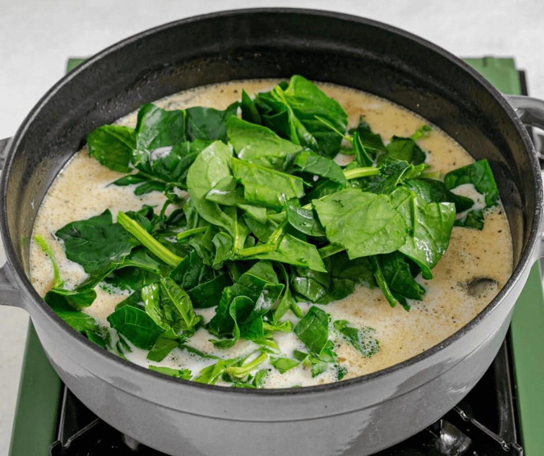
How long is the creamy soup physically (inches)? Round it. Reply in plain English.
Answer:
It's 9 inches long.
